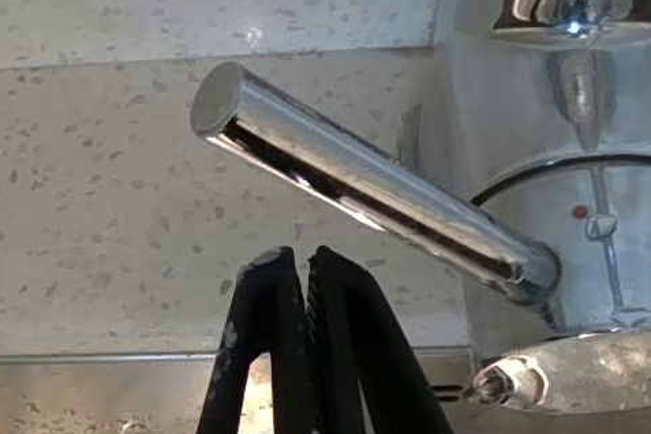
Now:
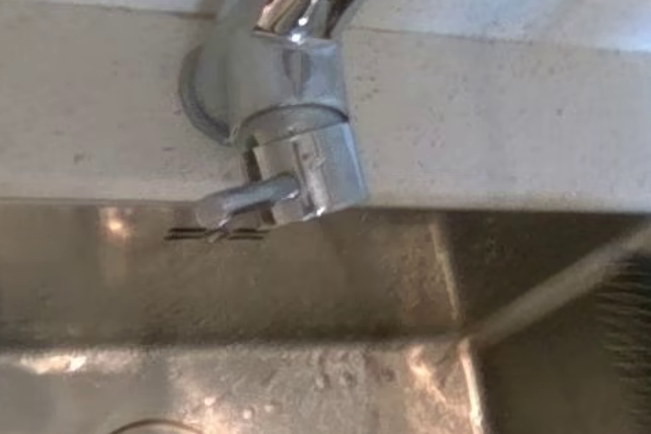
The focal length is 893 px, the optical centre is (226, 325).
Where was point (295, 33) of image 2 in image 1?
[575, 19]
